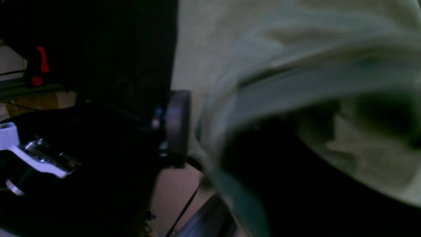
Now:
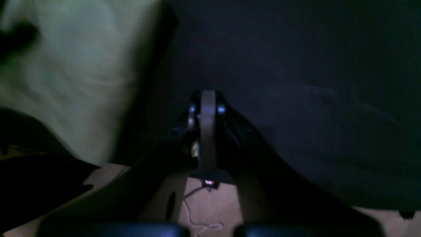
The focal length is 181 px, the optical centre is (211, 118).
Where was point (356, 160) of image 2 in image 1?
out of view
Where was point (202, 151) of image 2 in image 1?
on the gripper
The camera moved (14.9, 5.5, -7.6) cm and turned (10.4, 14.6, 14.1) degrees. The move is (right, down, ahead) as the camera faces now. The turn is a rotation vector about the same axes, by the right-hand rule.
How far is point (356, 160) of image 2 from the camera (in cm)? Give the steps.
Match in image 1: out of view, so can't triangulate
Depth ≈ 18.1 cm
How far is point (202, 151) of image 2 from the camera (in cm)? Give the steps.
Match in image 1: it moves with the camera, so can't triangulate
Depth ≈ 9.4 cm
